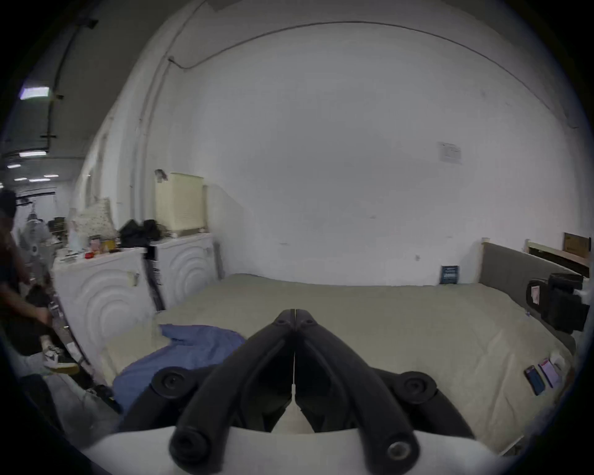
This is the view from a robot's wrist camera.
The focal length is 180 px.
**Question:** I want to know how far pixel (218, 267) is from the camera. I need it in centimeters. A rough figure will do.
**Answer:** Around 153 centimeters.

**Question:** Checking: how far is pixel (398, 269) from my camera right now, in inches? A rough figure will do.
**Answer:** 43 inches.

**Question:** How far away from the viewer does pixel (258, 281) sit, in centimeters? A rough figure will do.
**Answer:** The camera is 124 centimeters from pixel (258, 281).

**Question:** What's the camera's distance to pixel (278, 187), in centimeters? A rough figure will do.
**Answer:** Somewhere near 127 centimeters.

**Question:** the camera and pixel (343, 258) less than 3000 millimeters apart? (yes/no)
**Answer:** Yes.

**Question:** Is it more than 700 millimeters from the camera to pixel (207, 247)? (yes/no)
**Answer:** Yes.

